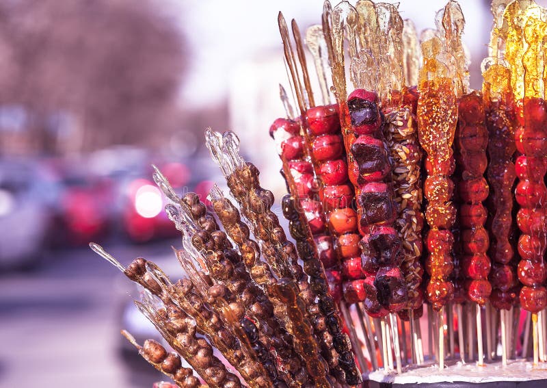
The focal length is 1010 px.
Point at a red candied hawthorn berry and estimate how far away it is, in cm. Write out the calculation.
Location: (323, 120)
Opposite edges: (306, 120), (338, 118)
Span in the image = √((338 − 306)² + (120 − 118)²) = 32 px
Physical span ≈ 2.6 cm
Distance from the camera = focal length × physical span ÷ span in the image = 1010 × 2.6 ÷ 32 = 82.1 cm
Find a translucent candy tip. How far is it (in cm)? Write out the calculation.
Location: (106, 256)
Opposite edges: (89, 243), (124, 270)
Span in the image = √((124 − 89)² + (270 − 243)²) = 44 px
Physical span ≈ 3.5 cm
Distance from the camera = focal length × physical span ÷ span in the image = 1010 × 3.5 ÷ 44 = 80.3 cm
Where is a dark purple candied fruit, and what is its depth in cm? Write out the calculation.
Location: (362, 111)
Opposite edges: (347, 105), (377, 118)
Span in the image = √((377 − 347)² + (118 − 105)²) = 33 px
Physical span ≈ 2.5 cm
Distance from the camera = focal length × physical span ÷ span in the image = 1010 × 2.5 ÷ 33 = 76.5 cm
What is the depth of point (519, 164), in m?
0.81
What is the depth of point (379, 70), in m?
0.82
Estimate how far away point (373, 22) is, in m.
0.83
